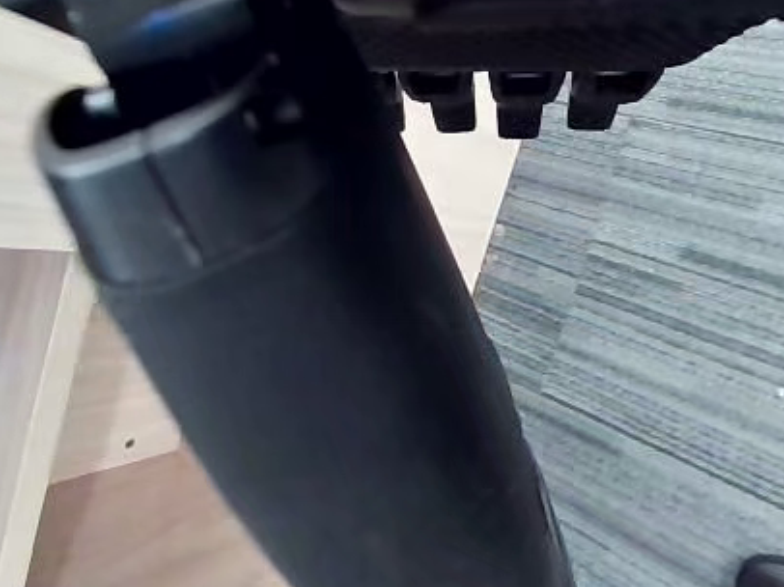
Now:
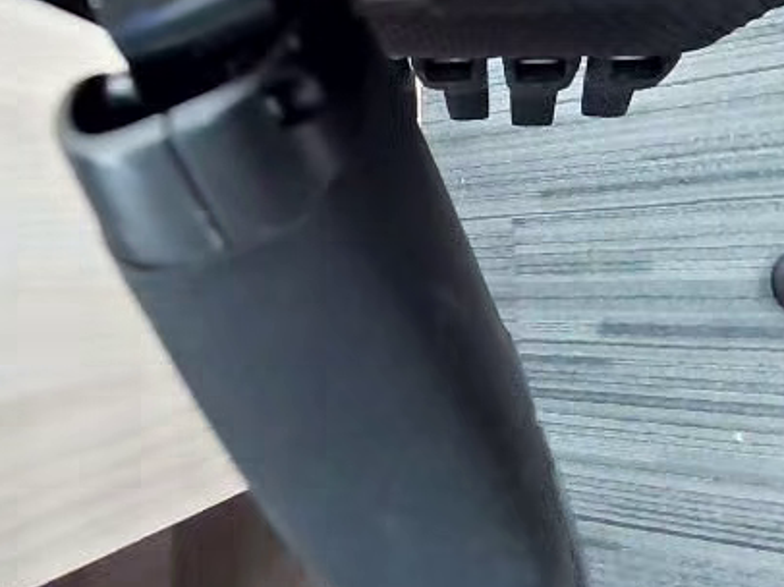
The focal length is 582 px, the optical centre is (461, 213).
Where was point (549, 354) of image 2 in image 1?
[618, 261]
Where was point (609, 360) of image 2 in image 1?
[678, 284]
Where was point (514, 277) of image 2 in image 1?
[609, 177]
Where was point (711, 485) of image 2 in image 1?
[736, 428]
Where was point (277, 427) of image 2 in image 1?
on the gripper
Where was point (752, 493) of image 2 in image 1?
[775, 448]
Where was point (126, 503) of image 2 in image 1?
hidden
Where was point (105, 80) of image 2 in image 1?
on the gripper
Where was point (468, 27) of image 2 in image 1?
on the gripper
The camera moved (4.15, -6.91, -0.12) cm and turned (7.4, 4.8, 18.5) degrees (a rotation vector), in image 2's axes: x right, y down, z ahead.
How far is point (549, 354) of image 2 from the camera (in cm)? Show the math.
Match in image 1: (618, 261)
Lens distortion: small
Without the rotation = (618, 261) rotated by (-7.4, -4.8, -18.5) degrees = (588, 290)
Parallax in y = 290 - 354 = -64 px
Pixels from centre = 290 - 213 = 77 px
Depth = (focal length * move down - pixels from centre * move ahead) / parallax = (582 * (-6.91) - 77 * (-0.12)) / (-64) = (-4021.62 - (-9.24)) / (-64) = -4012.38 / (-64) = 62.7 cm
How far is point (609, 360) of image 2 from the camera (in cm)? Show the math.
Match in image 1: (678, 284)
Lens distortion: small
Without the rotation = (678, 284) rotated by (-7.4, -4.8, -18.5) degrees = (651, 293)
Parallax in y = 293 - 360 = -67 px
Pixels from centre = 293 - 213 = 80 px
Depth = (focal length * move down - pixels from centre * move ahead) / parallax = (582 * (-6.91) - 80 * (-0.12)) / (-67) = (-4021.62 - (-9.6)) / (-67) = -4012.02 / (-67) = 59.9 cm
